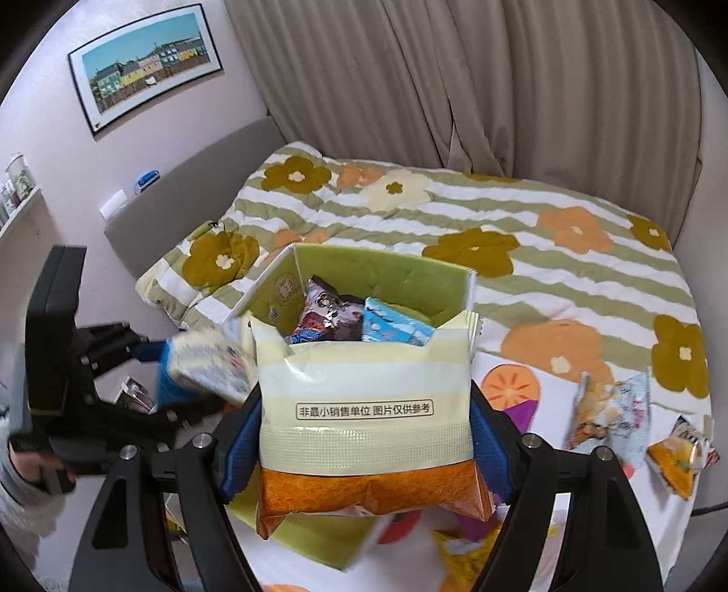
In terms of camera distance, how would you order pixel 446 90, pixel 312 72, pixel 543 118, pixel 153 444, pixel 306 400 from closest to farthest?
pixel 306 400 < pixel 153 444 < pixel 543 118 < pixel 446 90 < pixel 312 72

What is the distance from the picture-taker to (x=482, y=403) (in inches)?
3.39

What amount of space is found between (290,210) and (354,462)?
1.04 m

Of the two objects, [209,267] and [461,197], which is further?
[461,197]

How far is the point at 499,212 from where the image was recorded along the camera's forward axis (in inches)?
32.09

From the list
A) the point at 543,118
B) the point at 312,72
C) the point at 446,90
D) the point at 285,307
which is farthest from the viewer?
the point at 312,72

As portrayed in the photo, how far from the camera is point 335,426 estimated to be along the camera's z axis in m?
0.08

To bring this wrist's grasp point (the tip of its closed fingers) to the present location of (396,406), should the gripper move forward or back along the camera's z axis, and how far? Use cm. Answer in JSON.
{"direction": "back", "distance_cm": 4.5}

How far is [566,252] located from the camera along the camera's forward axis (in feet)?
2.13

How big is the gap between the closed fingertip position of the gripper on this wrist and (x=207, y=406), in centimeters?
12.0

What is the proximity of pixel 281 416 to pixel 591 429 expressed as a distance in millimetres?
314

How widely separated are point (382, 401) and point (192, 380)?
147mm

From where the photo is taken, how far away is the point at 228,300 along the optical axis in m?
0.81

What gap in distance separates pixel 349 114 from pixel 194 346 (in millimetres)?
1403

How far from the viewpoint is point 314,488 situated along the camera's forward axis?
7.1 centimetres

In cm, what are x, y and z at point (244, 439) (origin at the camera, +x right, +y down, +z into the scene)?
(-3.6, 3.8, 7.1)

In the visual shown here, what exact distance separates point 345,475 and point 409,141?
1.42 meters

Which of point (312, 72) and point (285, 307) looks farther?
point (312, 72)

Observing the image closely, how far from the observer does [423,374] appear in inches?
3.52

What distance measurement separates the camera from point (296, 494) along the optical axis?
0.07 metres

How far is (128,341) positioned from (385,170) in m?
1.23

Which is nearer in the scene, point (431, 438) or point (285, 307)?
point (431, 438)

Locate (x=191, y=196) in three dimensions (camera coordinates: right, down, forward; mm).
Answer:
(-749, -497, 968)

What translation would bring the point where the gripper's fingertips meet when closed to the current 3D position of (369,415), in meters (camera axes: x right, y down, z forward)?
(0.001, -0.005, -0.049)

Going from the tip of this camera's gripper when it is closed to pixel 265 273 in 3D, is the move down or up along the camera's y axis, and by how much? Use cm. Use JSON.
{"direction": "up", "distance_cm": 8.5}

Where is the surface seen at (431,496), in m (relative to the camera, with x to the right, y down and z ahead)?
(0.023, 0.063, 0.078)

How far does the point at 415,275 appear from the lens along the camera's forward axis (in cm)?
32.7
